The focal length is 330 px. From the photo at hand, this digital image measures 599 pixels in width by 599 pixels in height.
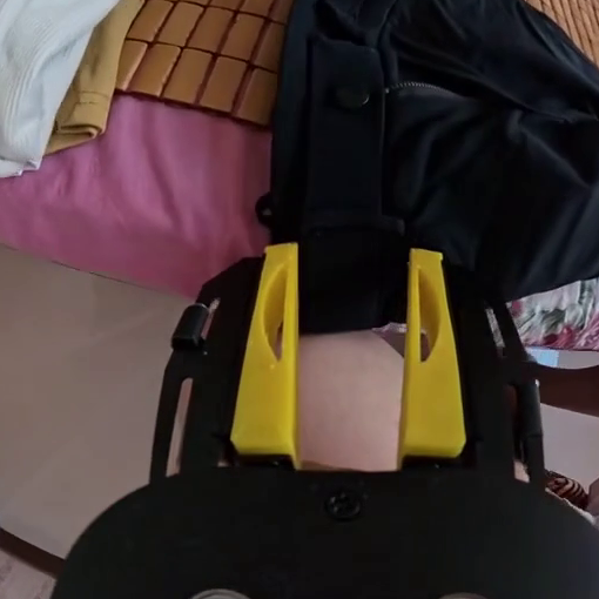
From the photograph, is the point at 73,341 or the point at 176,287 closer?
the point at 176,287

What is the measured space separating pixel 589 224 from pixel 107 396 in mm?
1134

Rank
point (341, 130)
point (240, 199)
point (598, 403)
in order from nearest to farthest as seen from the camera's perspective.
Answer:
point (341, 130), point (240, 199), point (598, 403)

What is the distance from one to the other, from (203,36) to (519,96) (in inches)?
11.76

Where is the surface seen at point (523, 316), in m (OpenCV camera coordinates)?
(0.227, 0.025, 0.290)

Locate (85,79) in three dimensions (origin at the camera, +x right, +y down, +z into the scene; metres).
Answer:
(-0.176, -0.158, 0.192)

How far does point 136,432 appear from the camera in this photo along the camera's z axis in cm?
92.3

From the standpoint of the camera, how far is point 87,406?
35.30 inches

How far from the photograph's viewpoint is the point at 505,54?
0.719 ft

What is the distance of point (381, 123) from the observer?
0.653 ft

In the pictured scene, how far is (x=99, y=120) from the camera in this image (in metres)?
0.204

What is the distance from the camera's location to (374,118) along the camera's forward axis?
198 millimetres

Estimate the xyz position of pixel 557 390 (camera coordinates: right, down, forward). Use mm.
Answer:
(694, 285, 724)

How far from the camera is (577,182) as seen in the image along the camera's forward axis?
0.635 feet

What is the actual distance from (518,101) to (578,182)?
9.5cm

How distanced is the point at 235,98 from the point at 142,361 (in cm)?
85.1

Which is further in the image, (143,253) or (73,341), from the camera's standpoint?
(73,341)

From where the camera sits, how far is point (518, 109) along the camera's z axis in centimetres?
21.4

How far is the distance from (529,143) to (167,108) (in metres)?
0.294

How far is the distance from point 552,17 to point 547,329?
1.522 feet

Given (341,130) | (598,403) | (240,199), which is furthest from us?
(598,403)

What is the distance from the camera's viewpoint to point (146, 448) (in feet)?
3.048

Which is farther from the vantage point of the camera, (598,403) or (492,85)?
(598,403)
